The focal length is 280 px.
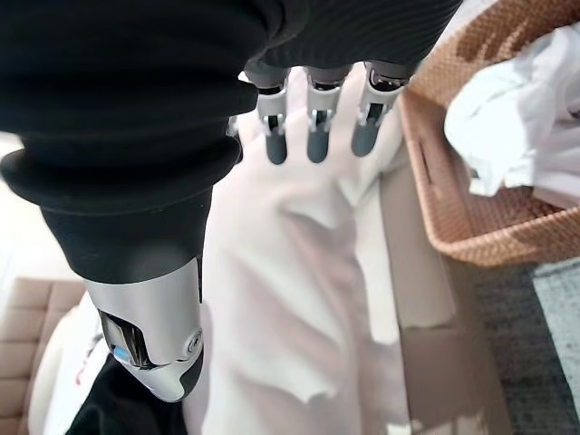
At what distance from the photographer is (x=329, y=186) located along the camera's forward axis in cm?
37.8

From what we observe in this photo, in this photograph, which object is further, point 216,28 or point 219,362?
point 219,362

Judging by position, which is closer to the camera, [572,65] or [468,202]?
[572,65]

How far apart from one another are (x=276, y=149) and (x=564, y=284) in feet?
1.563

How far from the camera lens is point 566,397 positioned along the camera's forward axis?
37.0cm

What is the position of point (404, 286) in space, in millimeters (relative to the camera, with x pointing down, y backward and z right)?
(66, -344, 151)

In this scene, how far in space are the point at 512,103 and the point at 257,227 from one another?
330mm

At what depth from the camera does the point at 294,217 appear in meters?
0.363

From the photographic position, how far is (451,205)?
0.369 m

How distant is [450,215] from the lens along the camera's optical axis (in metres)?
0.359

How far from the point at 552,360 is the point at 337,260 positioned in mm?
333

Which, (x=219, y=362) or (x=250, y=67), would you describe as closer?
(x=250, y=67)

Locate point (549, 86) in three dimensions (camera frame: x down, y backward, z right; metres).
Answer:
(-0.157, -0.306, 0.292)

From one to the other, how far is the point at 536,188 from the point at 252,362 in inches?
15.07

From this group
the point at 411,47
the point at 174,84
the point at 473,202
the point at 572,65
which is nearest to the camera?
the point at 174,84

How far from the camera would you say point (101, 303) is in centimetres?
6.2

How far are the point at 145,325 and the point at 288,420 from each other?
275mm

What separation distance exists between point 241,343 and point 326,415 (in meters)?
0.111

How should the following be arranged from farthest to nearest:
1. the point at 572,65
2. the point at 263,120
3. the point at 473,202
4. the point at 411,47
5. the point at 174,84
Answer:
the point at 473,202 → the point at 572,65 → the point at 263,120 → the point at 411,47 → the point at 174,84

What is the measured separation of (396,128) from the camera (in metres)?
0.411

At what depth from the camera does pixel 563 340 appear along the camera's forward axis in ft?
1.270

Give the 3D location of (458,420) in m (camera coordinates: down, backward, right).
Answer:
(0.187, -0.282, 0.177)

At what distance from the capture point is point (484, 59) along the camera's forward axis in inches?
14.97
